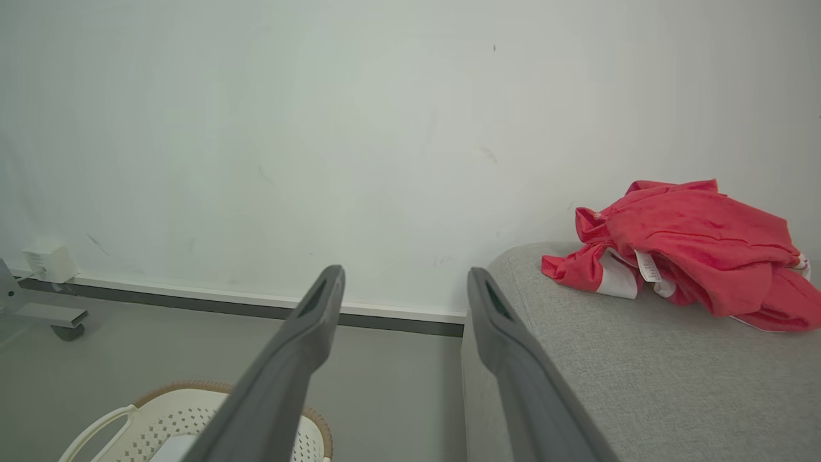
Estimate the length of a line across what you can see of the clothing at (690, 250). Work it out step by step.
True size ≈ 12.5 cm
Edge pixels: (679, 304), (706, 181)
Size in pixels = √((706 - 679)² + (304 - 181)²) = 126 px
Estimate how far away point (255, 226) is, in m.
0.669
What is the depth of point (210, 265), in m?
0.733
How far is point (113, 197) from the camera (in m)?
0.668
